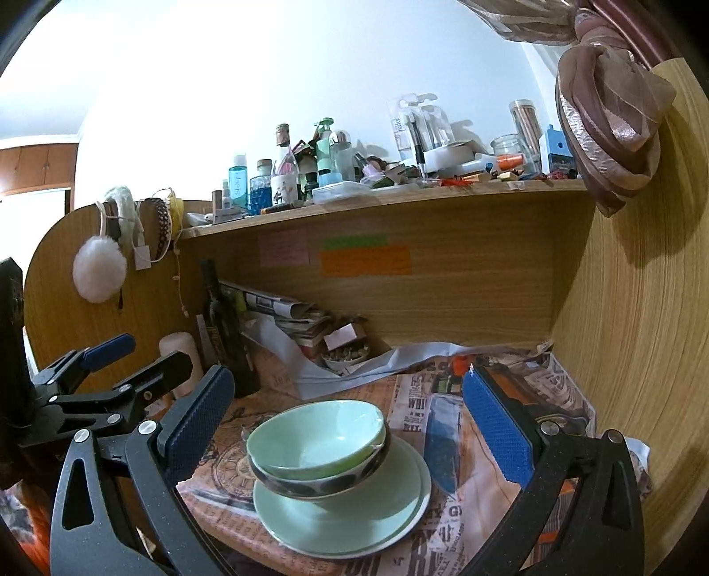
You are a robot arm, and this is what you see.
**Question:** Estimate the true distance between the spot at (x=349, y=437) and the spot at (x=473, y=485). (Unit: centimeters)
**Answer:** about 16.1 centimeters

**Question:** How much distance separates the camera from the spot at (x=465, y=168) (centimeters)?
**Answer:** about 34.7 centimeters

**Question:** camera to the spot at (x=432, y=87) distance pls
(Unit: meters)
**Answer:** about 0.459 meters

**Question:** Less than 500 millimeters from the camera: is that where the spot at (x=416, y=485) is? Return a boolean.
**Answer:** true

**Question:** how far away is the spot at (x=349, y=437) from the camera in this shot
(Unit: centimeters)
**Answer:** about 28.5 centimeters

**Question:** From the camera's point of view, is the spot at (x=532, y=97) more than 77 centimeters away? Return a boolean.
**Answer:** false

